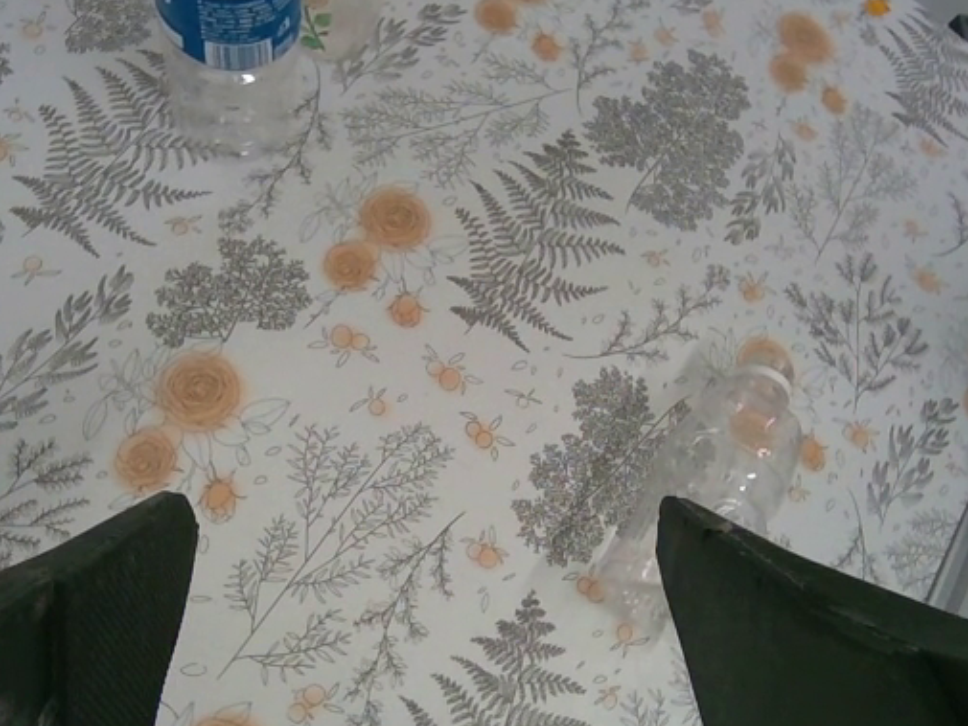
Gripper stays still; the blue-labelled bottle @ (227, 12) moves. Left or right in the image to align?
right
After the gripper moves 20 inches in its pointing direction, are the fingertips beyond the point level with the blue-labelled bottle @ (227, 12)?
yep
